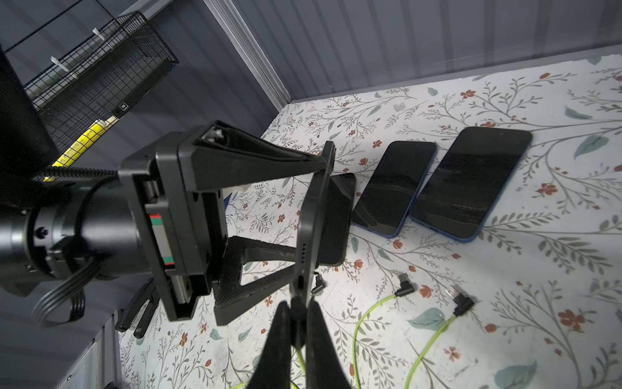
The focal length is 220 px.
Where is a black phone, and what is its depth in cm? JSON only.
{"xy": [342, 185], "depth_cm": 36.0}
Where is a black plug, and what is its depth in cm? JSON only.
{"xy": [407, 287], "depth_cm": 23.0}
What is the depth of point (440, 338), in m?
0.20
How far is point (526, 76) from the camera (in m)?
0.30
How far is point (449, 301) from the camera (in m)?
0.21
